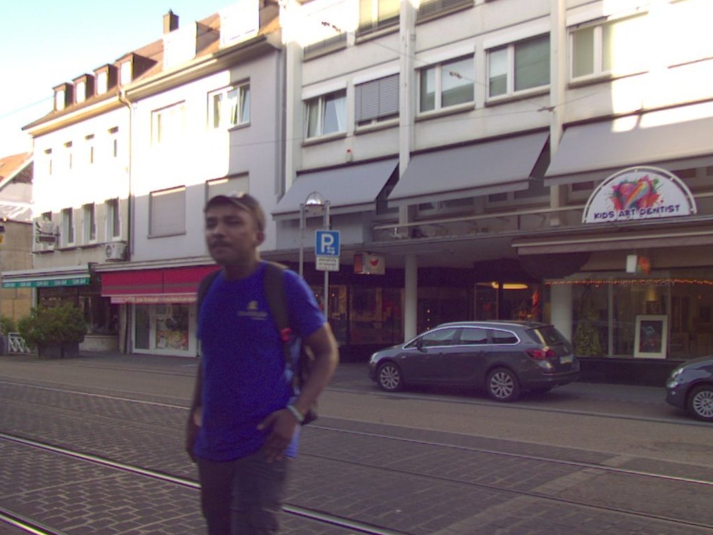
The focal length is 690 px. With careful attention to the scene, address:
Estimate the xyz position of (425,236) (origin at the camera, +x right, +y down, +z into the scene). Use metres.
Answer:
(1.96, -0.83, 19.66)

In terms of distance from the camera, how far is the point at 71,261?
103 ft

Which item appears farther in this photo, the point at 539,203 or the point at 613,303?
the point at 613,303

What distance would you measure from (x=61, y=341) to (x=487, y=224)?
16.7 m

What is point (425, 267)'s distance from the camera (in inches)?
889

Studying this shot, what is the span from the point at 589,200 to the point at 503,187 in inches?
81.3

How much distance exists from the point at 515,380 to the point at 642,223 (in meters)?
4.07

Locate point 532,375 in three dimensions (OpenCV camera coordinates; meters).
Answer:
(3.24, 1.96, 12.81)

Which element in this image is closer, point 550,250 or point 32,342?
point 550,250

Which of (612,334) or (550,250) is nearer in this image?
(550,250)

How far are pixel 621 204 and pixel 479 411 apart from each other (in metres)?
5.66

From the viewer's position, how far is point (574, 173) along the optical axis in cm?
1564

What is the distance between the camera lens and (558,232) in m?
15.0

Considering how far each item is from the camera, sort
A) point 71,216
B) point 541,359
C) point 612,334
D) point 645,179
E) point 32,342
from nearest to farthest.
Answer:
point 541,359 < point 645,179 < point 612,334 < point 32,342 < point 71,216

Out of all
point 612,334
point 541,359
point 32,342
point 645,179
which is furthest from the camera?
point 32,342

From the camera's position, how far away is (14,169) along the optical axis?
1770 inches

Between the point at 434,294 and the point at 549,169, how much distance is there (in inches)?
453

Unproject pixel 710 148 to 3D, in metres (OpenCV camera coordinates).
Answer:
(7.00, -2.26, 14.08)

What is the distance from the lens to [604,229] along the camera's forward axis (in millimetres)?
14420

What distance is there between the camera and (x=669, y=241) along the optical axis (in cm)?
1392

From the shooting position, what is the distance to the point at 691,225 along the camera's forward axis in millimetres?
13672

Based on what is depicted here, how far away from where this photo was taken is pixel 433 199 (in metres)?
18.0

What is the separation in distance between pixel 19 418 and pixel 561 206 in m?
12.7
